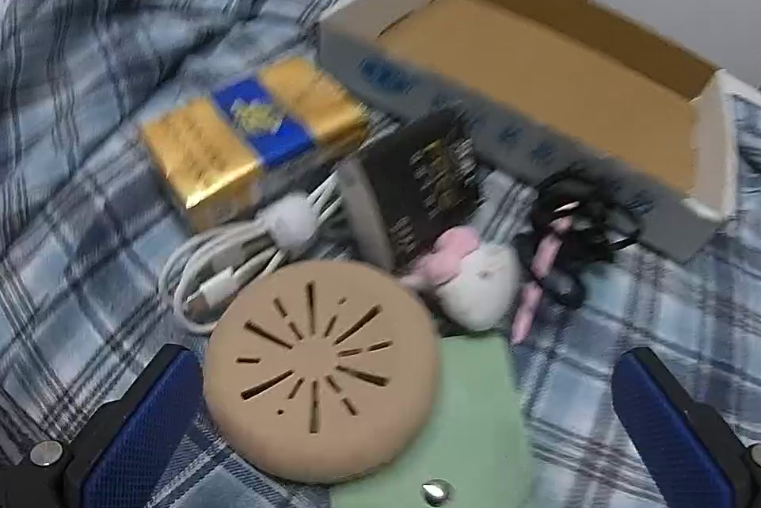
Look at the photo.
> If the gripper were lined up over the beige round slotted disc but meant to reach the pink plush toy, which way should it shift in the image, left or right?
right
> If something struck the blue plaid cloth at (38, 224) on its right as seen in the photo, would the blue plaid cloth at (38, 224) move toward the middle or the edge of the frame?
the edge
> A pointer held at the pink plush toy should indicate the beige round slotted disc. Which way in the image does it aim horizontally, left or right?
left
